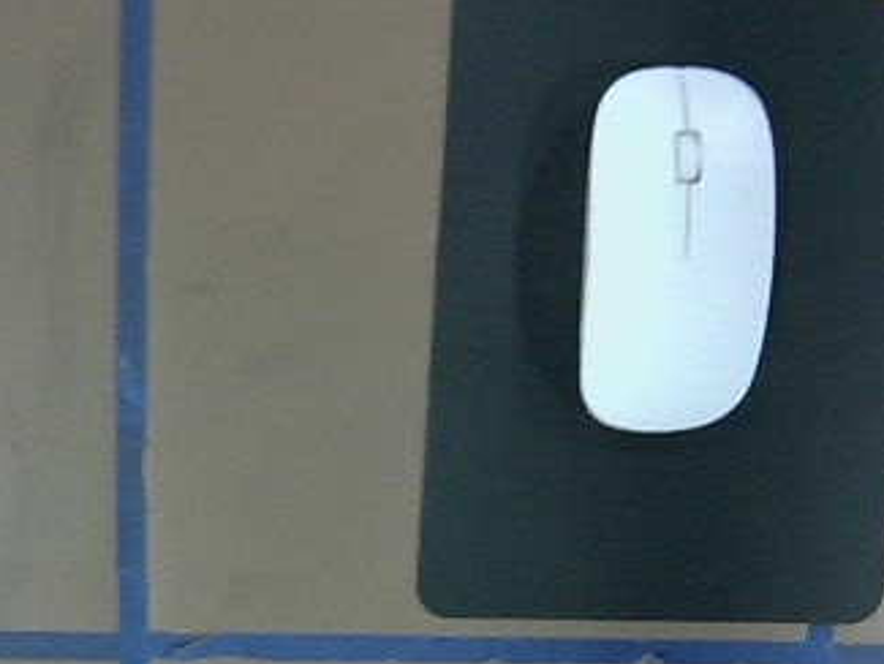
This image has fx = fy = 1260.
<question>Report the longest visible dimension of the mouse located at (678,178). (Unit: centimeters) Round it.</question>
<answer>11 cm.</answer>
<question>Tell me the distance between the camera and the mouse located at (678,178). (Unit: centimeters) Round it.</question>
<answer>37 cm.</answer>
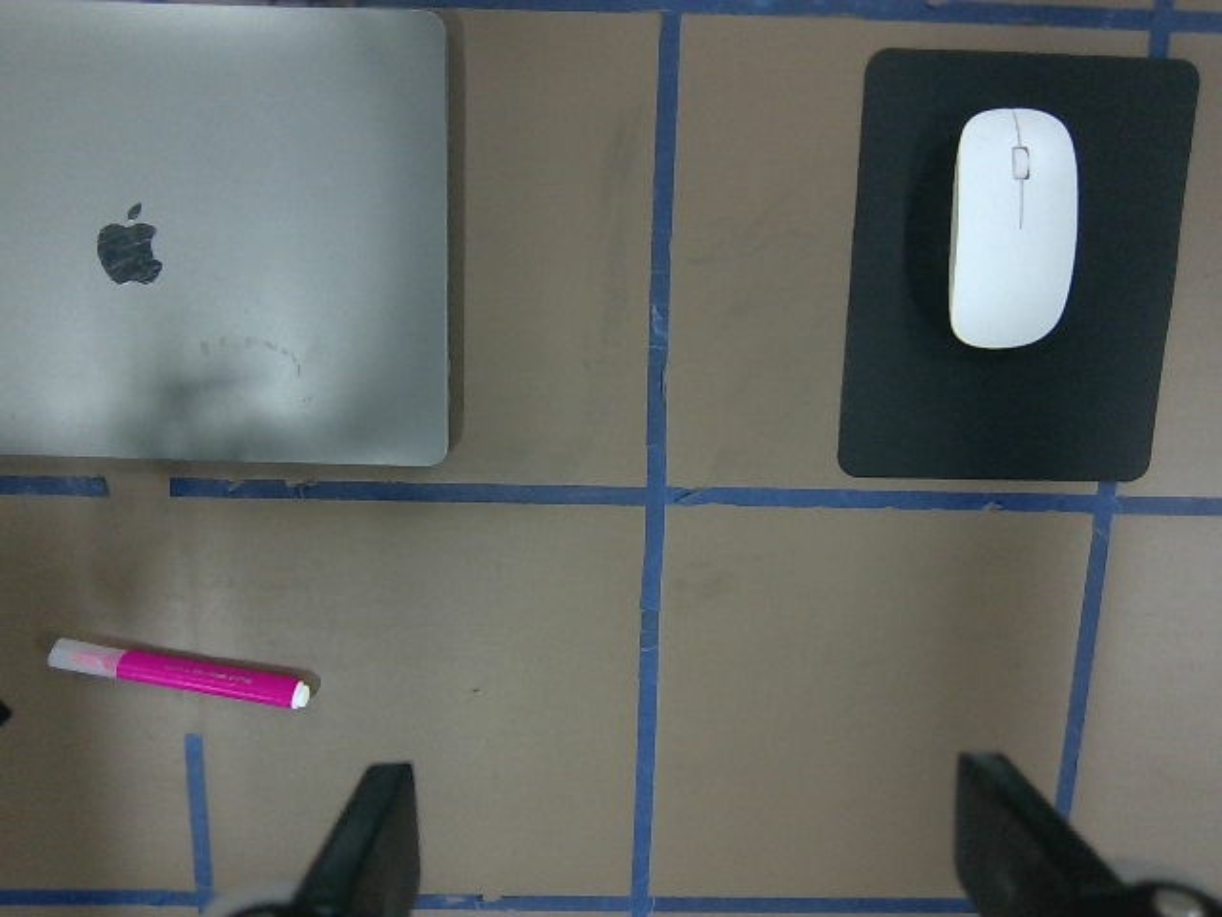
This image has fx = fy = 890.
<question>Tell me the distance between the camera and the mouse located at (1016,163). (Unit: centimeters) Round it.</question>
<answer>41 cm.</answer>
